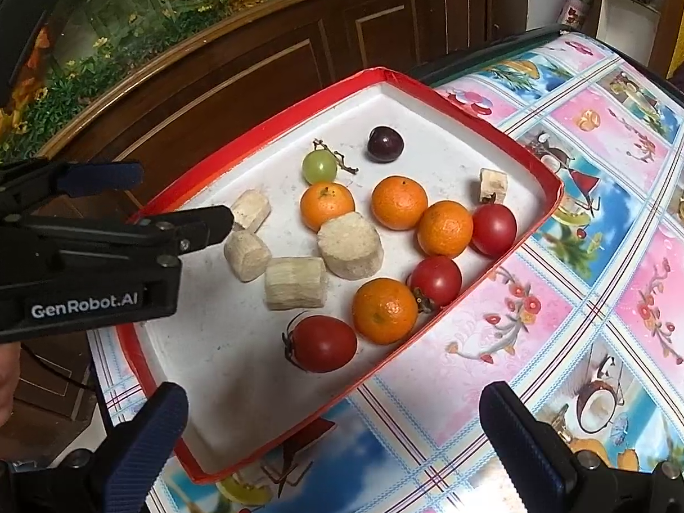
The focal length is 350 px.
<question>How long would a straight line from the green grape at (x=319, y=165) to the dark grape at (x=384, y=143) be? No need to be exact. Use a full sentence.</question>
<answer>The direct distance between the green grape at (x=319, y=165) and the dark grape at (x=384, y=143) works out to 2 in.</answer>
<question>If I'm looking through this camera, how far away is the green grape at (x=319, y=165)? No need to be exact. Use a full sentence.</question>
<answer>The green grape at (x=319, y=165) appears at a camera distance of 9 in.</answer>
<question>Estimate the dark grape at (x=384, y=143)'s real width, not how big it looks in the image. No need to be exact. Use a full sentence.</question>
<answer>From the image, the width of the dark grape at (x=384, y=143) is estimated at 1 in.</answer>
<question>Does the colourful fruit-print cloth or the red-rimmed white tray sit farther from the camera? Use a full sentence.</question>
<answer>Of the two, the colourful fruit-print cloth and the red-rimmed white tray, the farther is the red-rimmed white tray.</answer>
